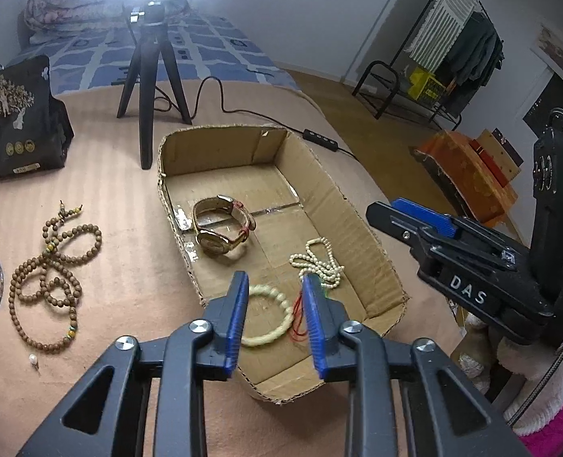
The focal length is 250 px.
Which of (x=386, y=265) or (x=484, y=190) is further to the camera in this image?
(x=484, y=190)

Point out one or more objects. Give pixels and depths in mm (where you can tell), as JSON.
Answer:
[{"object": "cardboard box", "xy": [338, 188]}, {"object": "black snack bag", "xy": [4, 124]}, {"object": "small pearl", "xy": [34, 361]}, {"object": "black tripod", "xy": [149, 84], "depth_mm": 220}, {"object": "brown bead strand", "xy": [52, 273]}, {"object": "leather-strap watch", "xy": [219, 224], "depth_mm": 255}]

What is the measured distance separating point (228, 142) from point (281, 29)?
156.0 cm

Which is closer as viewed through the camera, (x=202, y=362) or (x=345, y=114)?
(x=202, y=362)

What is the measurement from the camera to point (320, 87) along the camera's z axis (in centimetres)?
155.4

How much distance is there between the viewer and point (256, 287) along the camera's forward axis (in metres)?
0.232

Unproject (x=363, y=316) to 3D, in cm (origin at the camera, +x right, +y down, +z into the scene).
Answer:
(9.1, 9.8, 25.3)

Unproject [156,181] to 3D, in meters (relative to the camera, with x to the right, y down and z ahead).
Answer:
(-0.149, -0.056, 0.266)

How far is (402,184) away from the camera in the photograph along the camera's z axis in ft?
3.807

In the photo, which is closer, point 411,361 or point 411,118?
point 411,361

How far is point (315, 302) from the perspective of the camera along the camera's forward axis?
0.097 m

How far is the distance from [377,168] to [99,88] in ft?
3.836

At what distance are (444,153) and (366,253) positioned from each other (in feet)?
4.843

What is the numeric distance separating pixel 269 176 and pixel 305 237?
97 millimetres

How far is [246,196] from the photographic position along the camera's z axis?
289mm

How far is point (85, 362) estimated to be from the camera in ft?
0.444

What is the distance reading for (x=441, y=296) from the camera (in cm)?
33.8

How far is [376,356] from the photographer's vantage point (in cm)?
6.5
